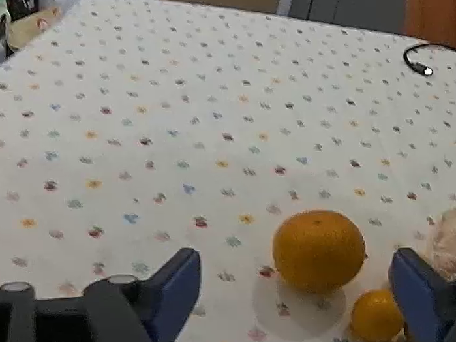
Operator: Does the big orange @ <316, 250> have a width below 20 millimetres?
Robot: No
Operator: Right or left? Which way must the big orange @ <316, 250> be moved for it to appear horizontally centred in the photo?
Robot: Left
